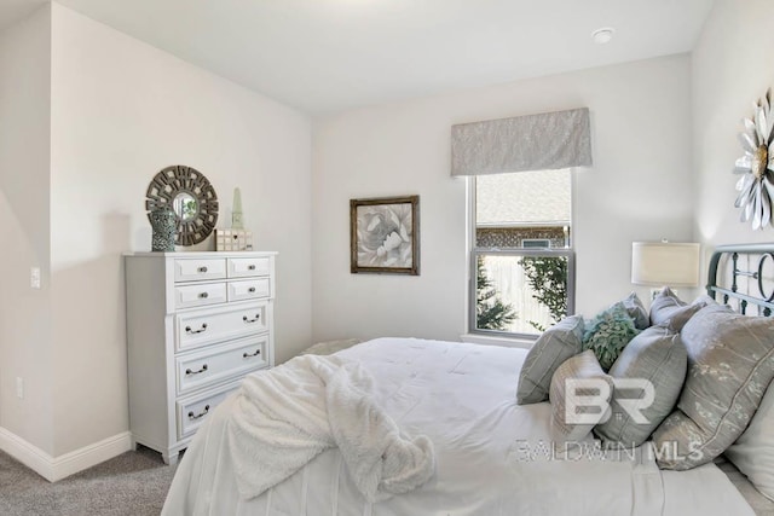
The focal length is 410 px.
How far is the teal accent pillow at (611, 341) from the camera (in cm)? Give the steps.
Endpoints: (583, 349), (627, 308)
Real size ≈ 23.1 cm
Size in pixels = √((627 − 583)² + (349 − 308)²) = 60 px
Distance = focal length × real size ÷ size in pixels = 410 × 23.1 ÷ 60 = 157.8 cm
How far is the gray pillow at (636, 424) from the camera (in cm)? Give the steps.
Endpoints: (666, 328), (613, 446)
Real size ≈ 39.0 cm
Size in pixels = √((666 − 613)² + (446 − 328)²) = 129 px
Distance = focal length × real size ÷ size in pixels = 410 × 39.0 ÷ 129 = 124.0 cm
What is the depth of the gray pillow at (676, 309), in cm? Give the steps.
Endpoints: (654, 296), (695, 313)
Real size ≈ 18.4 cm
Size in pixels = √((695 − 654)² + (313 − 296)²) = 44 px
Distance = focal length × real size ÷ size in pixels = 410 × 18.4 ÷ 44 = 171.5 cm
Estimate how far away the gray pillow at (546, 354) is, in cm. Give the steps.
Endpoints: (580, 315), (518, 404)
Real size ≈ 42.2 cm
Size in pixels = √((580 − 518)² + (404 − 315)²) = 108 px
Distance = focal length × real size ÷ size in pixels = 410 × 42.2 ÷ 108 = 160.2 cm
